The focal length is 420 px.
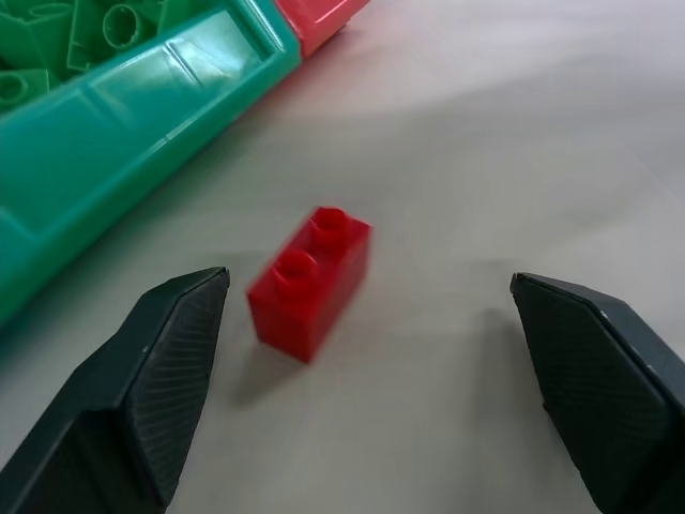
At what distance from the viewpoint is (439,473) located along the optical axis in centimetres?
9.0

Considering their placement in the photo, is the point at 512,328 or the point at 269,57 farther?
the point at 269,57

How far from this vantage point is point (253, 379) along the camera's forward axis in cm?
10.7

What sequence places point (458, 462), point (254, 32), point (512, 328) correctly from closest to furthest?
point (458, 462) < point (512, 328) < point (254, 32)

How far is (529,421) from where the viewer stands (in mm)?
96

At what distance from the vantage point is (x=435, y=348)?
0.112 m

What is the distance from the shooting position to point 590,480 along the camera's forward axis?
7.0cm

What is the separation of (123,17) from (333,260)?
11.5 cm

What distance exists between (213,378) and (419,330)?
5.6cm

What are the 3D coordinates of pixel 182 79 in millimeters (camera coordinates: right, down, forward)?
(-48, -54, 127)

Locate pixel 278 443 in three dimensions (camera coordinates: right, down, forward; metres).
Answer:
(-0.015, 0.042, 0.096)

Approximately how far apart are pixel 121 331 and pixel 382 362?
6.4 cm

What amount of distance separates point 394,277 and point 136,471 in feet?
0.281

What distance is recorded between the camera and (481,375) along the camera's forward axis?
10.6 centimetres

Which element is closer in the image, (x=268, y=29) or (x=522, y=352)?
(x=522, y=352)

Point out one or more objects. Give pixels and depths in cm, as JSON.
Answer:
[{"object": "red brick", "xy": [308, 281], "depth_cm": 9.6}]

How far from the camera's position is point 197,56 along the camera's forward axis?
13.1 centimetres

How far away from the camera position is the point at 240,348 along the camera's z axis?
0.370 feet
